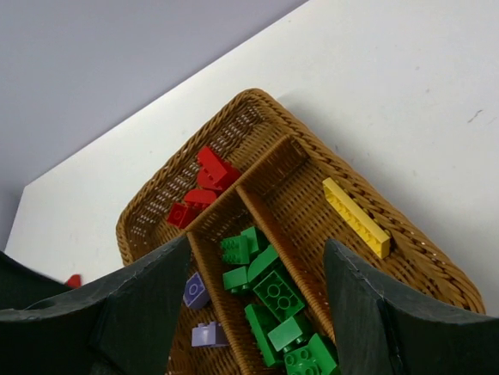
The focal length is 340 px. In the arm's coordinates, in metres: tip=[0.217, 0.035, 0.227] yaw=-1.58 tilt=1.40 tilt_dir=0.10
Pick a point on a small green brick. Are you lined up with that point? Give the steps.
Small green brick: at (234, 279)
Going straight down, the gripper lands at: (388, 320)
Error right in the picture ≈ -0.143 m
Error up in the picture ≈ 0.048 m
Picture right, in the arm's axes = (cos(yaw), sin(yaw)) = (cos(-1.58), sin(-1.58)) = (-0.009, -1.000)
Picture up, in the arm's axes = (-sin(yaw), cos(yaw)) = (1.000, -0.009)
Move = error right × picture right + error up × picture up = -0.143 × (-0.009, -1.000) + 0.048 × (1.000, -0.009) = (0.049, 0.143) m
New position = tip + move = (0.217, 0.035) + (0.049, 0.143) = (0.266, 0.178) m
Length of the move = √(0.049² + 0.143²) = 0.151 m
Lined up (within 0.02 m)? 0.151 ≥ 0.02, so no
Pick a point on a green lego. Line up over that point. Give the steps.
Green lego: at (258, 316)
Going straight down, the gripper lands at: (388, 320)
Error right in the picture ≈ -0.118 m
Error up in the picture ≈ 0.009 m
Picture right, in the arm's axes = (cos(yaw), sin(yaw)) = (cos(-1.58), sin(-1.58)) = (-0.009, -1.000)
Picture up, in the arm's axes = (-sin(yaw), cos(yaw)) = (1.000, -0.009)
Move = error right × picture right + error up × picture up = -0.118 × (-0.009, -1.000) + 0.009 × (1.000, -0.009) = (0.010, 0.118) m
New position = tip + move = (0.217, 0.035) + (0.010, 0.118) = (0.227, 0.153) m
Length of the move = √(0.010² + 0.118²) = 0.118 m
Lined up to begin with (within 0.02 m)? 0.118 ≥ 0.02, so no
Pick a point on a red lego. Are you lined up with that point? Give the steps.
Red lego: at (180, 215)
Going straight down, the gripper lands at: (388, 320)
Error right in the picture ≈ -0.248 m
Error up in the picture ≈ 0.155 m
Picture right, in the arm's axes = (cos(yaw), sin(yaw)) = (cos(-1.58), sin(-1.58)) = (-0.009, -1.000)
Picture up, in the arm's axes = (-sin(yaw), cos(yaw)) = (1.000, -0.009)
Move = error right × picture right + error up × picture up = -0.248 × (-0.009, -1.000) + 0.155 × (1.000, -0.009) = (0.157, 0.247) m
New position = tip + move = (0.217, 0.035) + (0.157, 0.247) = (0.374, 0.282) m
Length of the move = √(0.157² + 0.247²) = 0.293 m
Lined up (within 0.02 m)? 0.293 ≥ 0.02, so no
